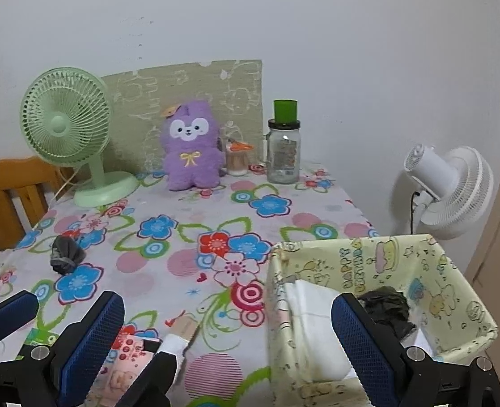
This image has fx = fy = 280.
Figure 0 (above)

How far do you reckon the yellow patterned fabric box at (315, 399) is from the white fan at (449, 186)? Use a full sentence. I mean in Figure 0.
The segment joining the yellow patterned fabric box at (315, 399) and the white fan at (449, 186) has a length of 28.4 inches.
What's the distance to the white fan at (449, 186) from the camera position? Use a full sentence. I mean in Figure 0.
The distance between the lens and the white fan at (449, 186) is 24.1 inches.
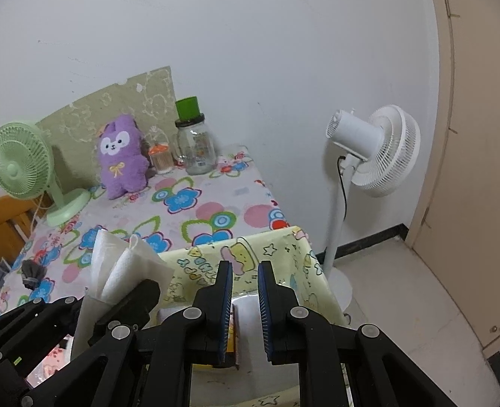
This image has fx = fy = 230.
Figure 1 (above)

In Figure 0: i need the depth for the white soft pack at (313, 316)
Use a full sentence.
The distance between the lens and the white soft pack at (313, 316) is 7.9 inches.
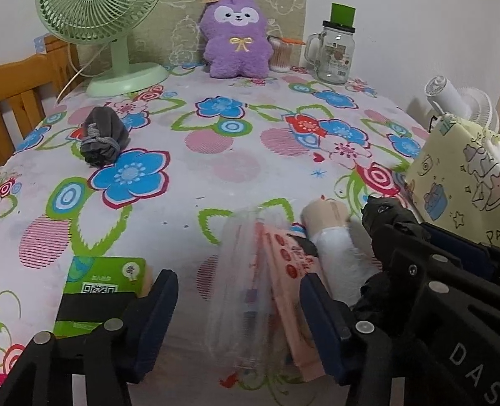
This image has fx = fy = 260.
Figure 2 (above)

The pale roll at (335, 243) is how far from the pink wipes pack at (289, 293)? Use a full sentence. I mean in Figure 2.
distance from the pink wipes pack at (289, 293) to the pale roll at (335, 243) is roughly 2.1 inches
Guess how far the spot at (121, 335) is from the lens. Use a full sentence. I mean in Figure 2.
The distance from the camera to the spot at (121, 335) is 2.6 inches.
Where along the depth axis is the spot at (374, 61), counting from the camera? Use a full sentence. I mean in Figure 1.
Measured from the camera, the spot at (374, 61) is 23.6 inches away.
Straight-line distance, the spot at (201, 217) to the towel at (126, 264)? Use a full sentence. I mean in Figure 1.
A string stretched from the spot at (201, 217) to the towel at (126, 264) would measure 12.2 inches.
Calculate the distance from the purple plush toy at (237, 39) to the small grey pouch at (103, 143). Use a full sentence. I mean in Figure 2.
The estimated distance from the small grey pouch at (103, 143) to the purple plush toy at (237, 39) is 13.6 inches.
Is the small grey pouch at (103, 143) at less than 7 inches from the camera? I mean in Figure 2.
No
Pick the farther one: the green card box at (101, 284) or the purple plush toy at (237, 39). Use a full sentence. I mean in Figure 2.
Of the green card box at (101, 284) and the purple plush toy at (237, 39), the more remote from the camera is the purple plush toy.
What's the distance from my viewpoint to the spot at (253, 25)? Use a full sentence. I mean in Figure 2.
The spot at (253, 25) sits 16.6 inches from the camera.
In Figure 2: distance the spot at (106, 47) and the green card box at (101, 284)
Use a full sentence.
The direct distance between the spot at (106, 47) and the green card box at (101, 284) works out to 23.1 inches.
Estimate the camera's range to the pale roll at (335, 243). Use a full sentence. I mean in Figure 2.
The image puts the pale roll at (335, 243) at a depth of 6.3 inches.
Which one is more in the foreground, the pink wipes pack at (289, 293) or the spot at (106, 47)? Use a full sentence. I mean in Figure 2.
For the pink wipes pack at (289, 293) versus the spot at (106, 47), closer to the camera is the pink wipes pack at (289, 293).
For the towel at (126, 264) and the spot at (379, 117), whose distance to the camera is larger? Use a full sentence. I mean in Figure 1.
When the towel at (126, 264) and the spot at (379, 117) are compared by camera distance, the farther is the spot at (379, 117).
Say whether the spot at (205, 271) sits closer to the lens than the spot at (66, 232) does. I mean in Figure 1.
Yes
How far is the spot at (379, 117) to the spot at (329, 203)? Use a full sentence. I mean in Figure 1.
The spot at (379, 117) and the spot at (329, 203) sit about 16.4 inches from each other.
